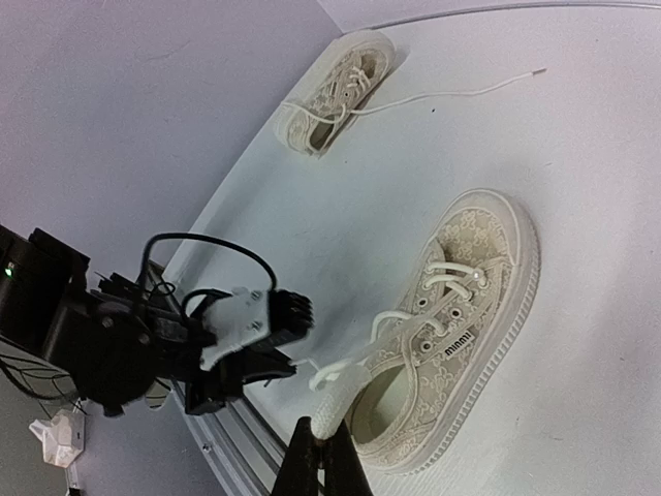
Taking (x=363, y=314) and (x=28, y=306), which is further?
(x=363, y=314)

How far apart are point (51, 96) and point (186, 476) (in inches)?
27.01

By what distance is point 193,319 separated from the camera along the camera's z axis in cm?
27.0

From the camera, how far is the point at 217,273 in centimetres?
57.0

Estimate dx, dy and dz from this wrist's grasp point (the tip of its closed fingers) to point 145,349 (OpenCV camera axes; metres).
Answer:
(-0.109, 0.010, 0.097)

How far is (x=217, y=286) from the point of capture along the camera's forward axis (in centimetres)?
54.7

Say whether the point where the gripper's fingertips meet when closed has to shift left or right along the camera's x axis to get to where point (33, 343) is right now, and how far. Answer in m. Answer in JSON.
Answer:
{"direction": "left", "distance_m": 0.182}

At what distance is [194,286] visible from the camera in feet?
1.961

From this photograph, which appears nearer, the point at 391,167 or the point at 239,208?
the point at 391,167

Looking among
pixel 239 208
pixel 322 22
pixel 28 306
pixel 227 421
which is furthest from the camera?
pixel 322 22

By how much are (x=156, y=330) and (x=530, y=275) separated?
0.940 ft

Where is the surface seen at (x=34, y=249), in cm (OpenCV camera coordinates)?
(-19.3, 0.1, 18.5)

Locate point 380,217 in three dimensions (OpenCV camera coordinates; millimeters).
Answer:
(66, -36, 404)

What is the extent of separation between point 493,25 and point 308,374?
57.5 centimetres

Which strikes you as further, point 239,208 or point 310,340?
point 239,208

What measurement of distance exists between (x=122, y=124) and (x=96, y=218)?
7.74 inches

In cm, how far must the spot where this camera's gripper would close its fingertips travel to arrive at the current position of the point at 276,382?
30.7

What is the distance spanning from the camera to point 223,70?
69.1 centimetres

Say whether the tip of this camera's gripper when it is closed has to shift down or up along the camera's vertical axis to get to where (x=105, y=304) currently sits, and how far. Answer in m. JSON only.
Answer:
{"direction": "up", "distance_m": 0.019}

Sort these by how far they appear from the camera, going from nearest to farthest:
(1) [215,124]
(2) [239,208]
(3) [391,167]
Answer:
1. (3) [391,167]
2. (2) [239,208]
3. (1) [215,124]

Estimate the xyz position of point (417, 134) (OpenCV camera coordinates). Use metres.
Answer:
(0.123, -0.147, 0.433)

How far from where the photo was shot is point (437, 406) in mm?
213

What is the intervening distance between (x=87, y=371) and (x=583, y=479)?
0.329m

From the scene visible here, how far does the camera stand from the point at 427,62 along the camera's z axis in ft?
1.647

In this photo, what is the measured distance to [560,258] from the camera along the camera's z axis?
25.2 cm

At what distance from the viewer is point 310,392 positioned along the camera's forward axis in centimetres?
34.5

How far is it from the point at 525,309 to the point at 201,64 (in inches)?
28.79
